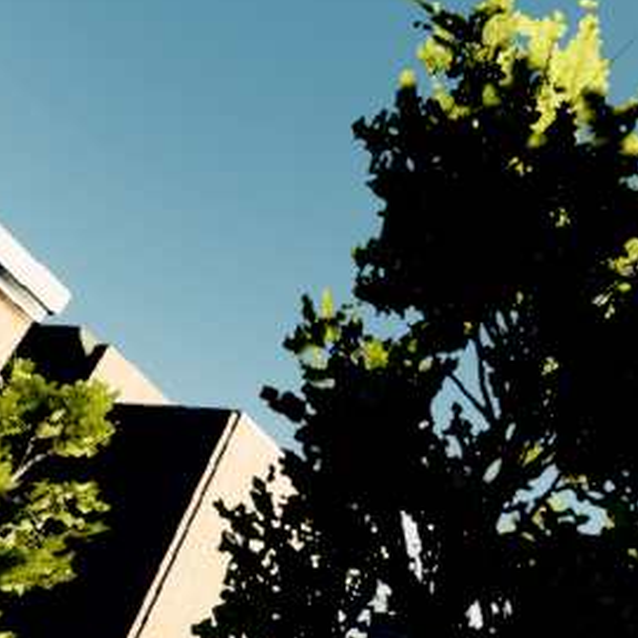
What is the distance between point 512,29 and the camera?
28.2 feet

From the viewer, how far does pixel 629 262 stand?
9011 mm

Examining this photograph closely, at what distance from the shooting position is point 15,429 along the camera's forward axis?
61.5ft

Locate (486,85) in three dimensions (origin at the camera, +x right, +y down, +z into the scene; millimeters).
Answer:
(1992, -2656, 8834)

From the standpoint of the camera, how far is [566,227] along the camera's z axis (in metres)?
8.20

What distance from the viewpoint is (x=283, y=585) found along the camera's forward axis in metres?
5.88

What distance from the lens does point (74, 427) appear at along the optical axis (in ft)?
68.2

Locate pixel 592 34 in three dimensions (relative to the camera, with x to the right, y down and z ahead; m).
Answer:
(2.87, -2.92, 7.82)

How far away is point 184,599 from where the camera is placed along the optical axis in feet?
69.7

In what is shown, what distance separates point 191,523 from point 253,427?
379 cm

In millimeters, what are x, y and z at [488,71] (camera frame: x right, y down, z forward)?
(1960, -2734, 8585)

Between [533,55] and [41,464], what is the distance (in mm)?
17902

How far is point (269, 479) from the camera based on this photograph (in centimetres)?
645

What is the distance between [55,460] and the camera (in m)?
21.5
